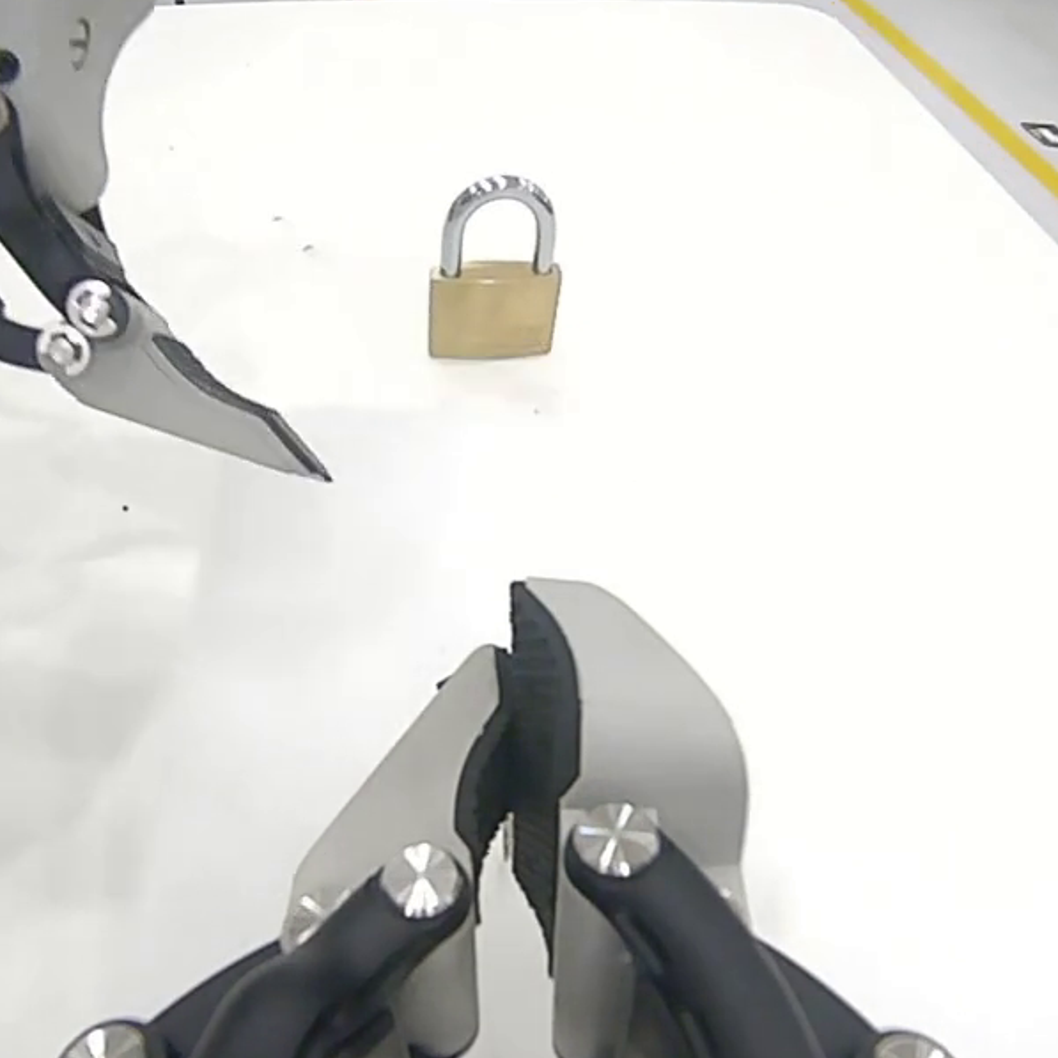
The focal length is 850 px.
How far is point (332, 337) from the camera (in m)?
0.306
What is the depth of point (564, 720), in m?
0.101
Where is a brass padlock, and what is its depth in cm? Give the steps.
Position in the image: (486, 309)
Edge pixels: (438, 267), (557, 267)
Size in pixels = 557 - 438 = 119 px
True size ≈ 4.0 cm
Distance from the camera = focal length * true size / size in pixels = 850 * 4.0 / 119 = 28.6 cm
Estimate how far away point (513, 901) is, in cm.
19.2
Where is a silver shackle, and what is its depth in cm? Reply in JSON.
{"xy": [486, 192], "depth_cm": 26.2}
